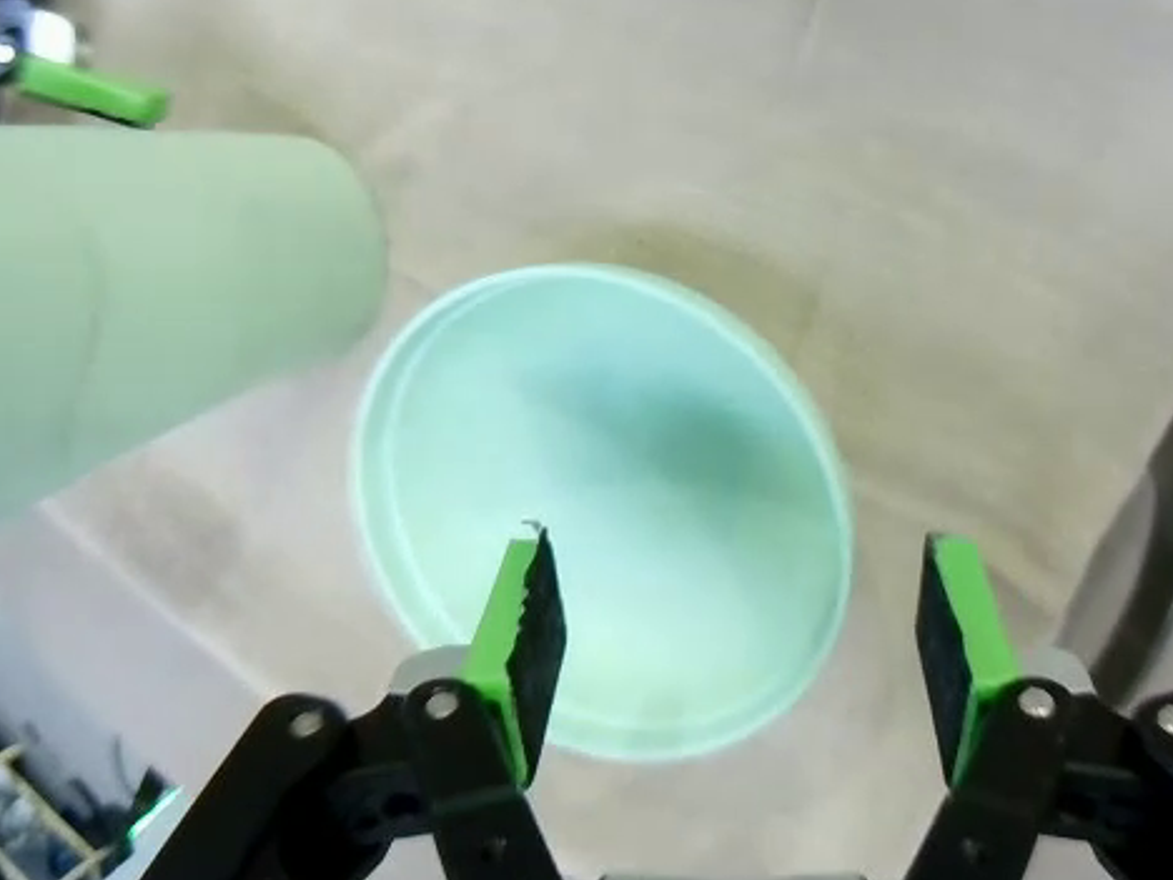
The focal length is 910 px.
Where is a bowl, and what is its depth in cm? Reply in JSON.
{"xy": [605, 505], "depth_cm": 21.7}
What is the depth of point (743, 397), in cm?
19.7
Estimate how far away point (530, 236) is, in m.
0.233
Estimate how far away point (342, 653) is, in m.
0.270
